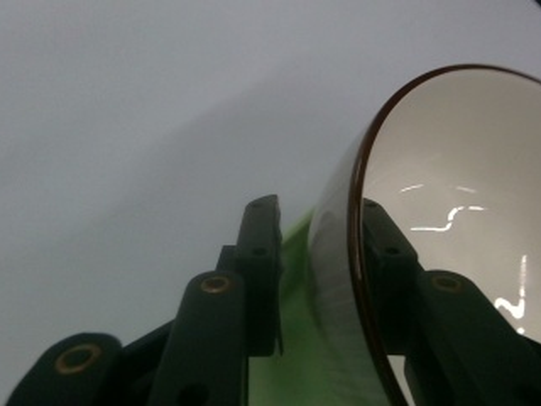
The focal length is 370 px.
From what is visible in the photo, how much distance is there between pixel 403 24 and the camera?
0.196 m

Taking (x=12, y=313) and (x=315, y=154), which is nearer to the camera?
(x=12, y=313)

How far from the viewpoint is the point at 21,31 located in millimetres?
125

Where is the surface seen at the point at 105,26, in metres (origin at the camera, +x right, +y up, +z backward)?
(-0.061, 0.066, -0.136)

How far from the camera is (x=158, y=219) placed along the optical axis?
119 mm

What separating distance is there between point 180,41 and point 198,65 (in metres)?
0.012

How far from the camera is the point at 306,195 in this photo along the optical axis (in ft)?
0.457

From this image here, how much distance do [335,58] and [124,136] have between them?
10.2 cm

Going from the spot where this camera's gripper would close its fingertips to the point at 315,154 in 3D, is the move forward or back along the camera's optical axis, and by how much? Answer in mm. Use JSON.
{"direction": "forward", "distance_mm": 34}

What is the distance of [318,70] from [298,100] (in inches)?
0.85

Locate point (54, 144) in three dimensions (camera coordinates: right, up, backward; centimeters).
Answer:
(-6.8, 1.8, -11.6)

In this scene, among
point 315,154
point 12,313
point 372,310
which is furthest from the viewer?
point 315,154

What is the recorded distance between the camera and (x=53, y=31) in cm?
12.9

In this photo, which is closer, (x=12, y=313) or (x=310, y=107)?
(x=12, y=313)

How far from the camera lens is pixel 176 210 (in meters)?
0.121

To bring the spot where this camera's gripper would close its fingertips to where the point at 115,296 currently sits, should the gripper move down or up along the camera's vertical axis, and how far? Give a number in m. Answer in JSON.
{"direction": "down", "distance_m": 0.020}

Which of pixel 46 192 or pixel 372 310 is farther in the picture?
pixel 46 192

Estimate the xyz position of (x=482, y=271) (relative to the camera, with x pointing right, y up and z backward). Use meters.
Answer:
(0.071, -0.023, -0.122)

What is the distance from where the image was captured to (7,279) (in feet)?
0.328

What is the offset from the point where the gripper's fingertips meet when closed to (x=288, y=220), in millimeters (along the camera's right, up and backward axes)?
(-5, 1, -19)

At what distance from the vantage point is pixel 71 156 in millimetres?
116

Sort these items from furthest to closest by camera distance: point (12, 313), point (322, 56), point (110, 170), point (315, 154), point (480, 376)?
1. point (322, 56)
2. point (315, 154)
3. point (110, 170)
4. point (12, 313)
5. point (480, 376)

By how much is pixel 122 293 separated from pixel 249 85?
0.091 m

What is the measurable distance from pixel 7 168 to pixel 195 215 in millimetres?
57

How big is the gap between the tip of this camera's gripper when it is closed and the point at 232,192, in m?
0.032

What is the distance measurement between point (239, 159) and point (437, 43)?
143 mm

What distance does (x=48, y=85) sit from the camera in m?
0.122
